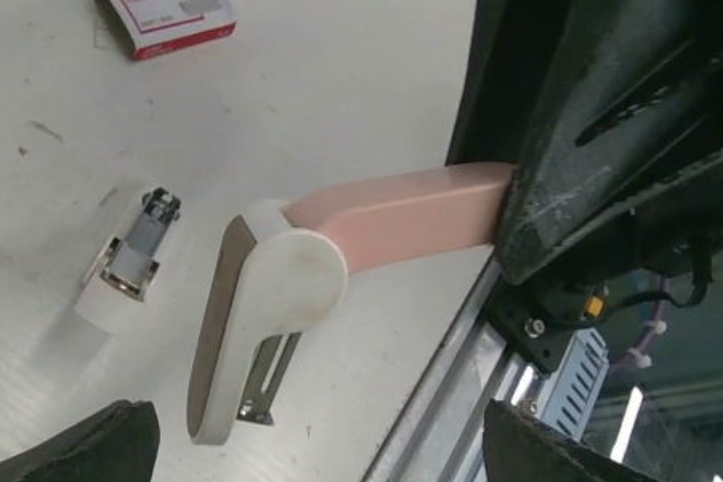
### Could you estimate how far the red-and-white box seen at (x=173, y=8) is from the fingertips of the gripper?
27.3 centimeters

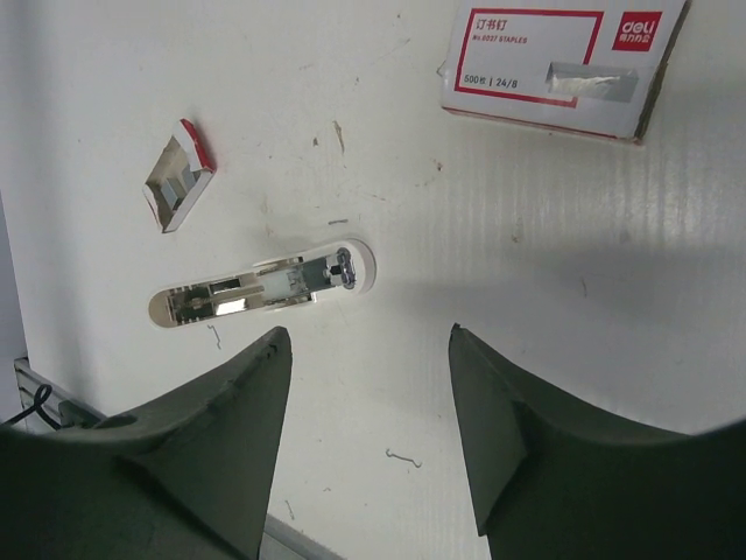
### Could you estimate how far the red-and-white cardboard box seen at (x=565, y=64) is from the fingertips of the gripper?
10.4 centimeters

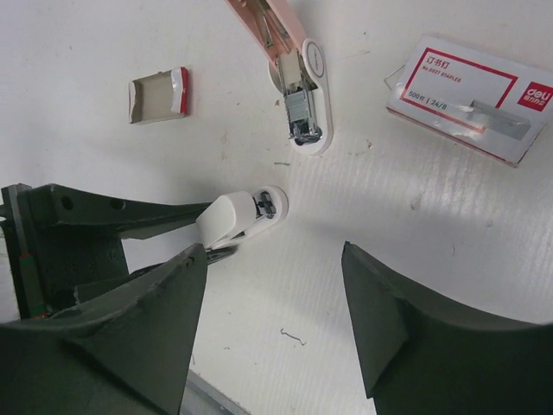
### Could you estimate how far the stapler seen at (x=296, y=60) is from the fingertips of the gripper?
11.6 centimeters

